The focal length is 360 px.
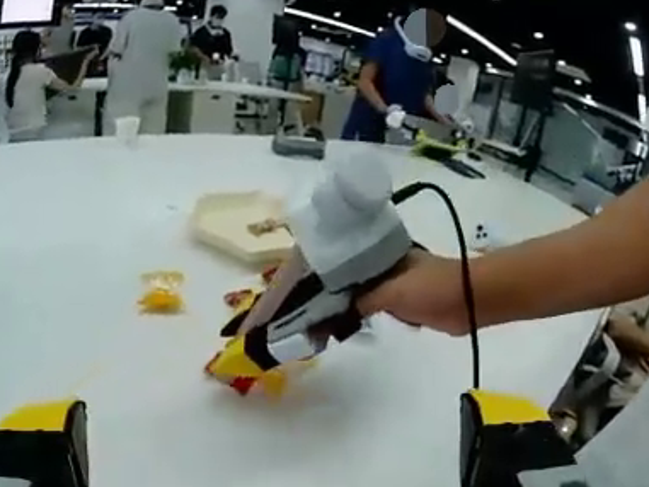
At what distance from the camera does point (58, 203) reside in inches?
20.13

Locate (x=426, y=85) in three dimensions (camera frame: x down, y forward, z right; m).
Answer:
(-0.788, 1.671, 0.545)

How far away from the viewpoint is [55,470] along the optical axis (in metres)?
0.054

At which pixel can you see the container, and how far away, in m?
(232,223), 0.580 m

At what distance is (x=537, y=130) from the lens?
1878 mm

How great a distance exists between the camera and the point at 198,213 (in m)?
0.549

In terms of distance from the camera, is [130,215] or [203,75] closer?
[130,215]

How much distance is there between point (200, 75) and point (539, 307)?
346.1cm

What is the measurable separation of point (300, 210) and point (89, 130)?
2731 millimetres

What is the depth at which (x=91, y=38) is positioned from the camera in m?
3.495

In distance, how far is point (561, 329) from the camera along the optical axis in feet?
1.692

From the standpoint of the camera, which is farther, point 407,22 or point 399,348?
point 407,22

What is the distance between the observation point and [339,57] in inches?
224.08

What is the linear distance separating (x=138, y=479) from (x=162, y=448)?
3.5 cm

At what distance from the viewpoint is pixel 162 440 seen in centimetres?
23.4

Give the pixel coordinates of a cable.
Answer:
(474,341)

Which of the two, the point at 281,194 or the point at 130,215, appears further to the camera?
the point at 281,194

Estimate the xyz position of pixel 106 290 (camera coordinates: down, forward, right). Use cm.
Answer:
(5.8, 36.6, -25.4)
